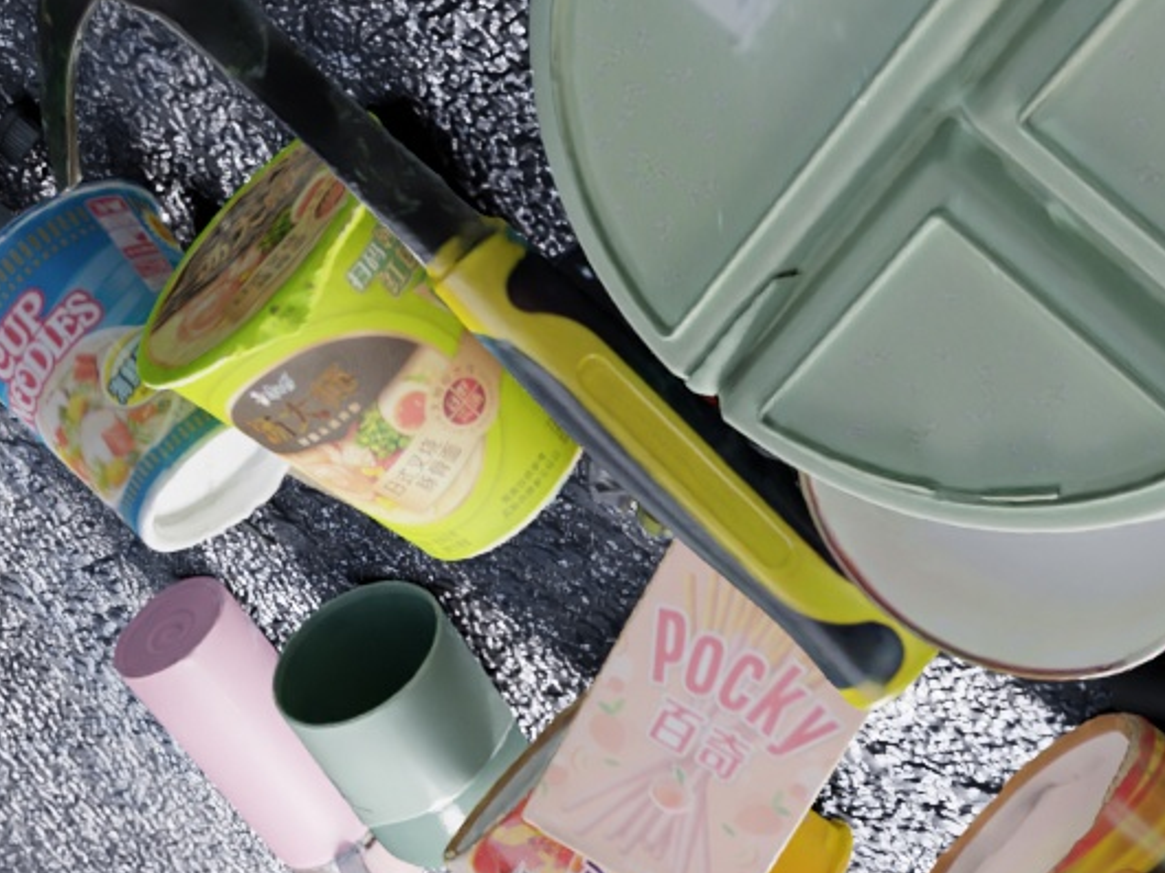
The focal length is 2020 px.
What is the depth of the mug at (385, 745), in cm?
88.4
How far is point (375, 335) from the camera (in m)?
0.60
